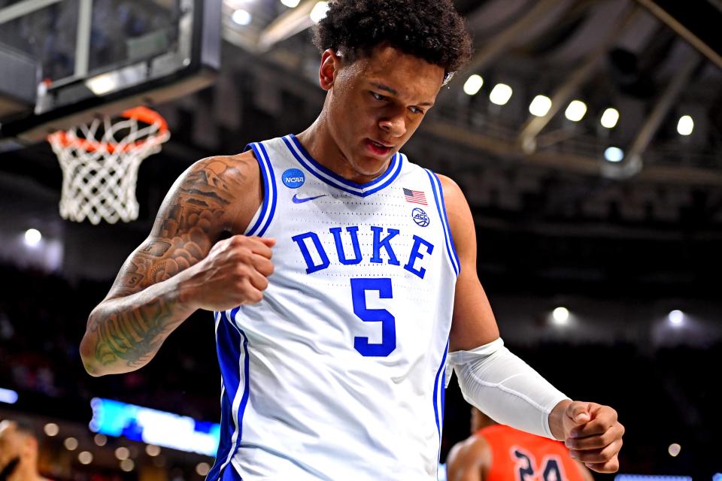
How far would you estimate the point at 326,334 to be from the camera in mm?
2170

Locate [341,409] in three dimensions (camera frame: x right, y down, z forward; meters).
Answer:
(-0.05, 0.43, 2.11)

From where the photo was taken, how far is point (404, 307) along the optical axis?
7.39 feet

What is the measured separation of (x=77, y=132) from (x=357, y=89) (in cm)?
707

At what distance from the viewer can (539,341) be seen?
20.3m

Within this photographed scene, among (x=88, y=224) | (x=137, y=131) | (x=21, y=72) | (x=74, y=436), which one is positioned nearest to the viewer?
(x=21, y=72)

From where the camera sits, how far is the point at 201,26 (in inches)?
184

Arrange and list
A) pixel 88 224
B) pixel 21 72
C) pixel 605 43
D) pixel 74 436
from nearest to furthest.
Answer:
pixel 21 72, pixel 605 43, pixel 74 436, pixel 88 224

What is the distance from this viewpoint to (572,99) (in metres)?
16.1

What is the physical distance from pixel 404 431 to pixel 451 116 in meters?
13.5

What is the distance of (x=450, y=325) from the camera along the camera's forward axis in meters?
2.51

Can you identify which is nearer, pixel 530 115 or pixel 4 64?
pixel 4 64

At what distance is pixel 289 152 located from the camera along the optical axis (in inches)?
96.8

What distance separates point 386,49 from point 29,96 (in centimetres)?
374

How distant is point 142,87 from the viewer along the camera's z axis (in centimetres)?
500

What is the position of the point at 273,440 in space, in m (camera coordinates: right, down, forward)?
(-0.22, 0.50, 2.08)

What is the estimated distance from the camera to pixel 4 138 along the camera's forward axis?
5.49 m

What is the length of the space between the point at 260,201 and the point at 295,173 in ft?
0.48

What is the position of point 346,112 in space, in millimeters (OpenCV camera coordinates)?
(-41, -359, 2316)

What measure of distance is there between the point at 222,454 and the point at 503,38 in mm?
10800

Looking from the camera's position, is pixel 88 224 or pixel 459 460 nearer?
pixel 459 460

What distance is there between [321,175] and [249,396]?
68 centimetres

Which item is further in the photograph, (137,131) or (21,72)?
(137,131)
